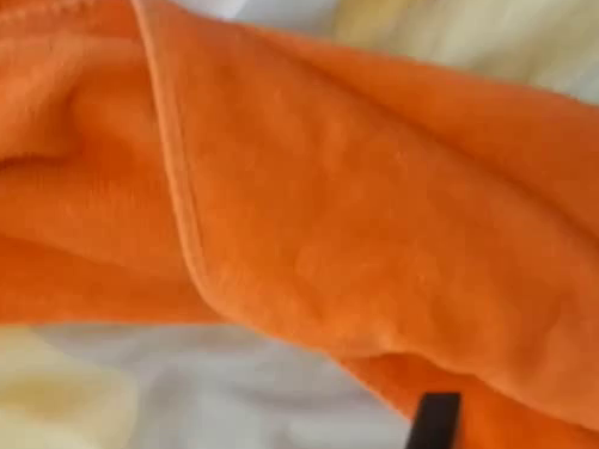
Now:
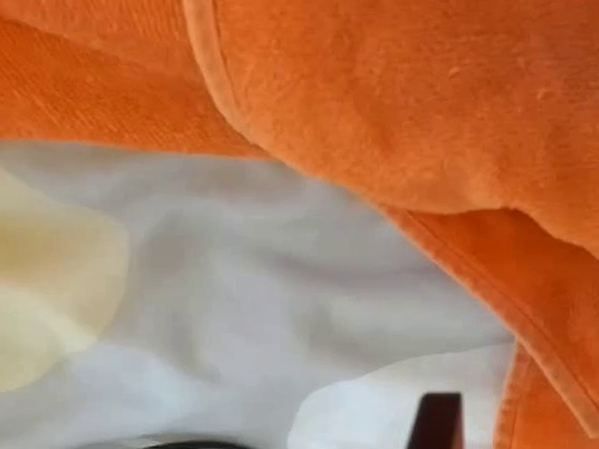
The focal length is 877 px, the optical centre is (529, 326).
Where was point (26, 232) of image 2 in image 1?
[62, 386]
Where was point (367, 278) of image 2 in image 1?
[318, 403]
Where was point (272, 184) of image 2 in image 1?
[243, 339]
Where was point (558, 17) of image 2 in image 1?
[432, 226]
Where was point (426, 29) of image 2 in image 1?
[343, 240]
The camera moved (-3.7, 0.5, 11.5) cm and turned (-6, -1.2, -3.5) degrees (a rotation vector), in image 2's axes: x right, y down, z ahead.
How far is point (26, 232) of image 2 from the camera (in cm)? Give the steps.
Match in image 1: (62, 386)
Lens distortion: small
Without the rotation = (62, 386) rotated by (6, 1.2, 3.5) degrees = (85, 266)
Parallax in x = 85 - 26 = 59 px
Pixels from centre = 85 - 529 = -444 px
Depth = (focal length * move right - pixels from centre * move ahead) / parallax = (877 * (-3.7) - (-444) * 11.5) / 59 = (-3244.9 - (-5106)) / 59 = 1861.1 / 59 = 31.5 cm
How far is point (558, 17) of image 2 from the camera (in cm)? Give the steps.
Match in image 1: (432, 226)
Lens distortion: small
Without the rotation = (432, 226) rotated by (6, 1.2, 3.5) degrees = (458, 127)
Parallax in y = 127 - 17 = 110 px
Pixels from centre = 127 - 326 = -199 px
Depth = (focal length * move down - pixels from centre * move ahead) / parallax = (877 * 0.5 - (-199) * 11.5) / 110 = (438.5 - (-2288.5)) / 110 = 2727 / 110 = 24.8 cm
